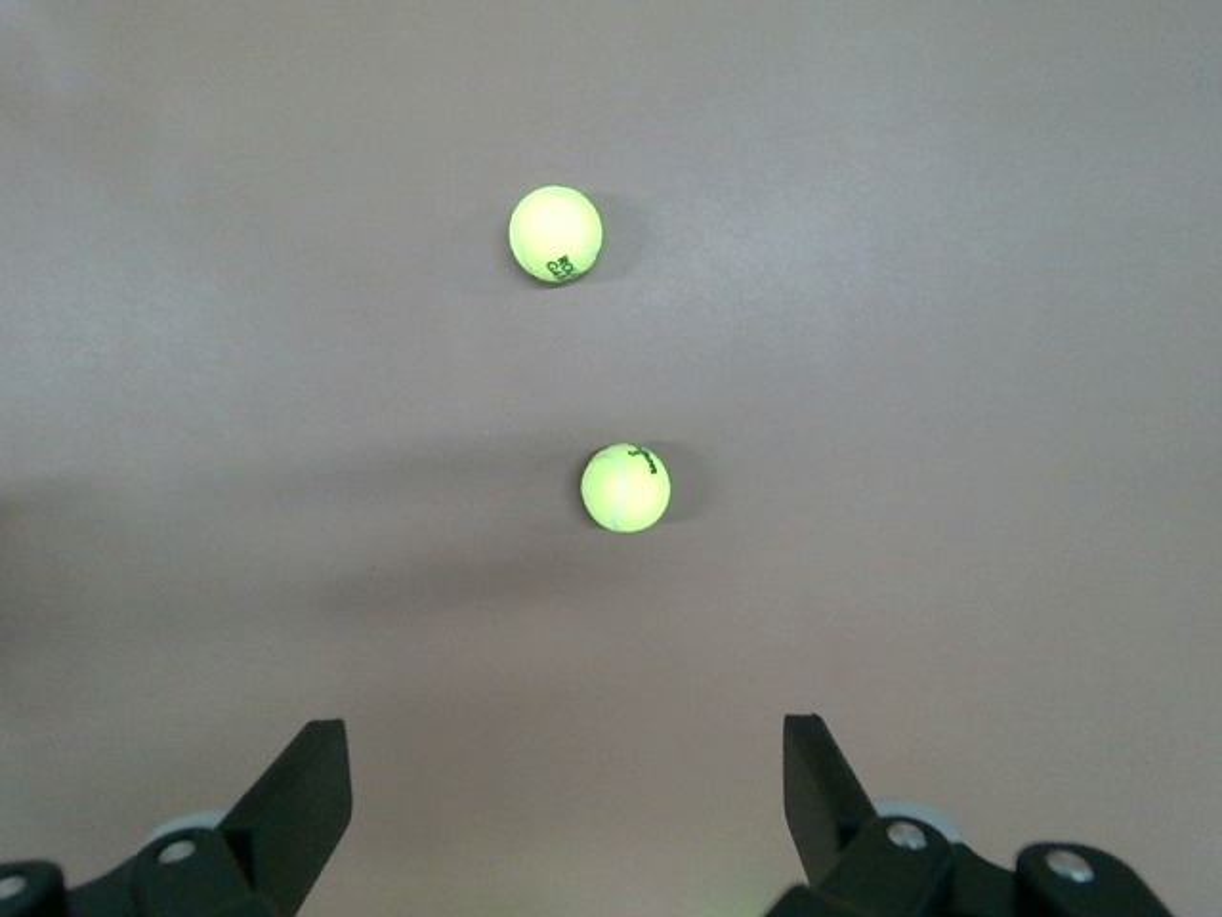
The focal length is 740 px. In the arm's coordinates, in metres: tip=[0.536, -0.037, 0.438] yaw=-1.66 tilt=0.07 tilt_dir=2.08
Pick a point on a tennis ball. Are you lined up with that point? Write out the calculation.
Tennis ball: at (625, 482)
Where the gripper would land: (625, 461)
Gap right in the image ~ 0.000 m
Gap up in the image ~ -0.014 m
Image right, in the arm's axes = (cos(yaw), sin(yaw)) = (cos(-1.66), sin(-1.66)) = (-0.089, -0.996)
Image up, in the arm's axes = (-sin(yaw), cos(yaw)) = (0.996, -0.089)
Move = gap right * image right + gap up * image up = 0.000 * (-0.089, -0.996) + (-0.014) * (0.996, -0.089) = (-0.014, 0.001) m
Goal = tip + move = (0.536, -0.037) + (-0.014, 0.001) = (0.522, -0.036) m
Length of the move = sqrt((-0.014)**2 + 0.001**2) = 0.014 m
Lined up (within 0.02 m)? 0.014 < 0.02, so yes
